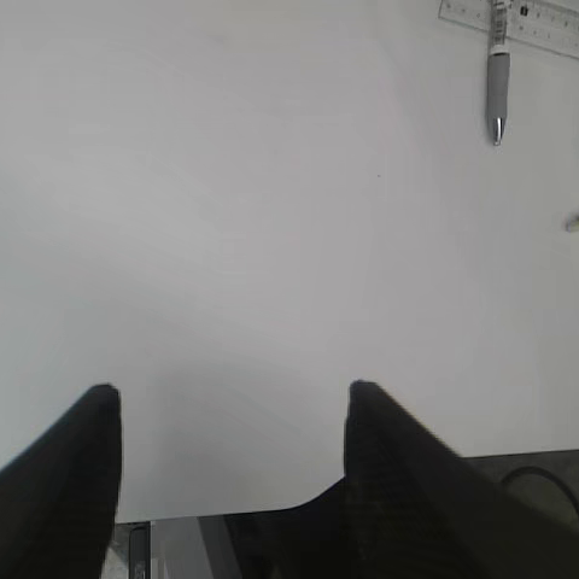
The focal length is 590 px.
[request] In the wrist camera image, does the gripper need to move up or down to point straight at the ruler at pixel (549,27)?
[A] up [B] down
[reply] A
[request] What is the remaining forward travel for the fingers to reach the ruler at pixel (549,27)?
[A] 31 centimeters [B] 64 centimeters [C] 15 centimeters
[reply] A
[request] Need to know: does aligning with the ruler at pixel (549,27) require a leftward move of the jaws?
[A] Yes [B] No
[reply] B
